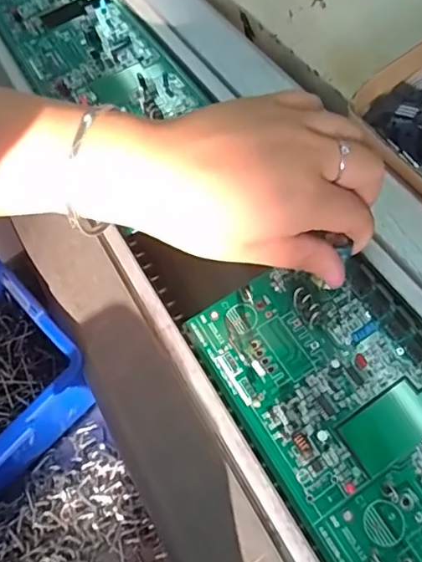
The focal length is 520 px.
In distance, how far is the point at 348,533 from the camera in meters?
0.219

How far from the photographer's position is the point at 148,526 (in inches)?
10.92

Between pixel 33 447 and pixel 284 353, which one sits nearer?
pixel 284 353

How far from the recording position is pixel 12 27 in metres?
0.430

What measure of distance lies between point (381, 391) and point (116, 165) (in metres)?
0.155

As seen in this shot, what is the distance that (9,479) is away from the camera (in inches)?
11.90

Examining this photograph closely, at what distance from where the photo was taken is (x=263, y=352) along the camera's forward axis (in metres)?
0.261

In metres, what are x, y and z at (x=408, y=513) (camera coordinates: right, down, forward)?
(0.081, 0.094, 0.218)

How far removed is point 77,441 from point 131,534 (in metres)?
0.058

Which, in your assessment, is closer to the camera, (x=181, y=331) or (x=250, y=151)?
(x=250, y=151)

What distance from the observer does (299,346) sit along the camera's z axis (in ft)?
0.848

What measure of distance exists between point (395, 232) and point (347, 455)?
0.111 meters

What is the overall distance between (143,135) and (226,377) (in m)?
0.120

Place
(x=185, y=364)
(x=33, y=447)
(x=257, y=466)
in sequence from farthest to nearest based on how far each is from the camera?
1. (x=33, y=447)
2. (x=185, y=364)
3. (x=257, y=466)

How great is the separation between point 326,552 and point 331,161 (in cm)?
15.8

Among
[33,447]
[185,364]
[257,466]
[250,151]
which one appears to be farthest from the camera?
[33,447]

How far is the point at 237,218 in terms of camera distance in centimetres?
21.8

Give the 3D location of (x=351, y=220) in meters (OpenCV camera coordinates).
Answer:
(0.062, -0.027, 0.226)

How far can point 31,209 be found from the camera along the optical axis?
10.08 inches

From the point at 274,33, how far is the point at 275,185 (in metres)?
0.230

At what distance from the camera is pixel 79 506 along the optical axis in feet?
0.946

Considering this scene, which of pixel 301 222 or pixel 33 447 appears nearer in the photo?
pixel 301 222

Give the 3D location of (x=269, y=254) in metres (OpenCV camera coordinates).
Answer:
(0.027, -0.013, 0.238)
